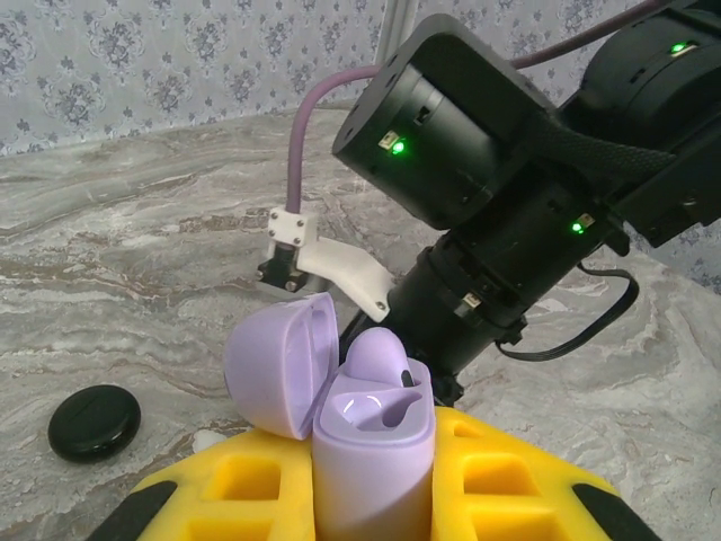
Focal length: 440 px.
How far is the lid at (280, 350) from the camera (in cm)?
6.7
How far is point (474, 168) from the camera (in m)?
0.168
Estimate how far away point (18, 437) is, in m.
0.266
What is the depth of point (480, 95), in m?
0.156
